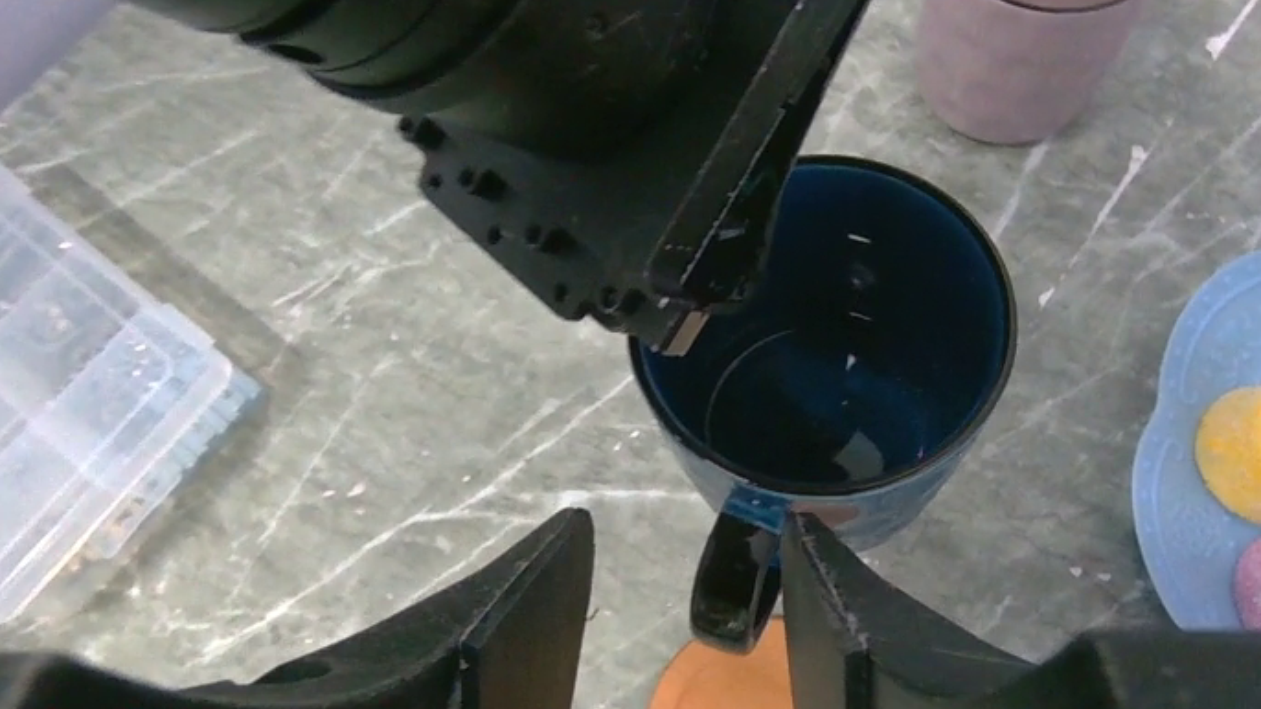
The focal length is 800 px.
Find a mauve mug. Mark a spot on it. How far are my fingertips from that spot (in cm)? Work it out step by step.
Where the fingertips would meet: at (685, 528), depth ≈ 14.9 cm
Mauve mug: at (1019, 59), depth ≈ 30.5 cm
Forward = object depth − fingertip depth = 30.5 − 14.9 = 15.6 cm
Right of the fingertips ≈ 12.2 cm
Down from the fingertips ≈ -16.1 cm
Distance = √(forward² + right² + down²) = √(15.6² + 12.2² + (-16.1)²) = 25.5 cm
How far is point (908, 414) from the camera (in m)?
0.241
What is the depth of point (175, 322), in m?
0.339
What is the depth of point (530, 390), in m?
0.354
